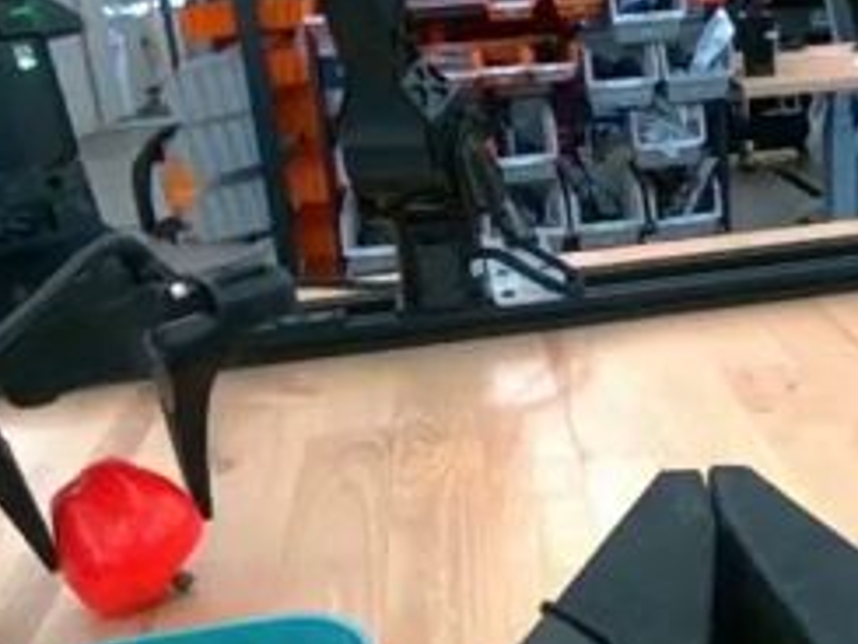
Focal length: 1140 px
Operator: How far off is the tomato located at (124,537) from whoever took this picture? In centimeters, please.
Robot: 44.3
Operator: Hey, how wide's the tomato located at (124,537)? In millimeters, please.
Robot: 61
